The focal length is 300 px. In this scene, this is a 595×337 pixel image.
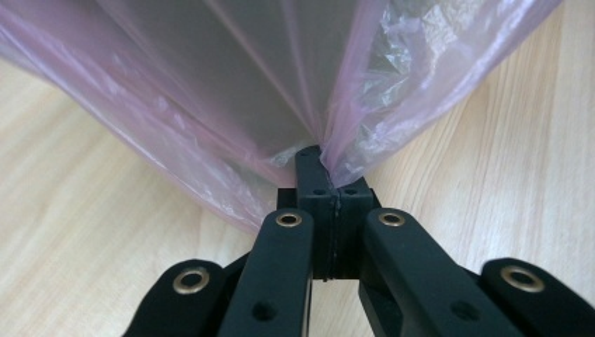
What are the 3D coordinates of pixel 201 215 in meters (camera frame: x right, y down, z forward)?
(-0.055, 0.028, 0.177)

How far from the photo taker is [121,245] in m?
0.175

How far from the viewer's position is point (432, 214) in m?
0.158

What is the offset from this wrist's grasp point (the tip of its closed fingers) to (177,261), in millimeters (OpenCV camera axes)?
(-75, 44, 52)

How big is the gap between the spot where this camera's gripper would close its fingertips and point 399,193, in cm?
7.2

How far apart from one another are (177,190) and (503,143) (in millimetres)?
196

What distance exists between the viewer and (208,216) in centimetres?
17.6

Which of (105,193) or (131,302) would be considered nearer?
(131,302)

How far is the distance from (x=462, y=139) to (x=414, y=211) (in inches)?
2.23

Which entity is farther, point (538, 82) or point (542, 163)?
point (538, 82)

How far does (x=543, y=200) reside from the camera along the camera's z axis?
15.3 centimetres

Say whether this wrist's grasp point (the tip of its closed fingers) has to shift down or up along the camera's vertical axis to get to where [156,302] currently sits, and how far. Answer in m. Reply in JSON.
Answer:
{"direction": "down", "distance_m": 0.017}

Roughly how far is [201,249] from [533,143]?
196mm

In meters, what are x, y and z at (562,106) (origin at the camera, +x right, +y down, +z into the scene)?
(0.160, -0.037, 0.182)

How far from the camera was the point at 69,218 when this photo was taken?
0.623ft

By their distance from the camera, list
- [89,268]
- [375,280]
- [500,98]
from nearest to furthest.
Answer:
[375,280] < [89,268] < [500,98]

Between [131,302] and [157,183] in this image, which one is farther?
[157,183]

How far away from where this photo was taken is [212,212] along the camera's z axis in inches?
6.88

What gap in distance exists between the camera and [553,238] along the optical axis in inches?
5.61

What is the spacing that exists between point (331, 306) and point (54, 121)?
25.8 centimetres

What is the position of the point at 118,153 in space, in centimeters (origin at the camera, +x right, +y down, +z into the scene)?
(-12.6, -1.0, 21.4)

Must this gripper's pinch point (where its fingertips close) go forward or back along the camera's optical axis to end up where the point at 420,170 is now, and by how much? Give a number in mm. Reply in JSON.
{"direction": "forward", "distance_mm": 60}

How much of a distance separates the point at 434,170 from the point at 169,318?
0.518ft

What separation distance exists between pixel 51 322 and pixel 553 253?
0.818ft

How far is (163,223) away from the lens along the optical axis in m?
0.178

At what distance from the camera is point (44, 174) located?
0.214 m

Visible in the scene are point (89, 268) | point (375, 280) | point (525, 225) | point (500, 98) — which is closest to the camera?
point (375, 280)
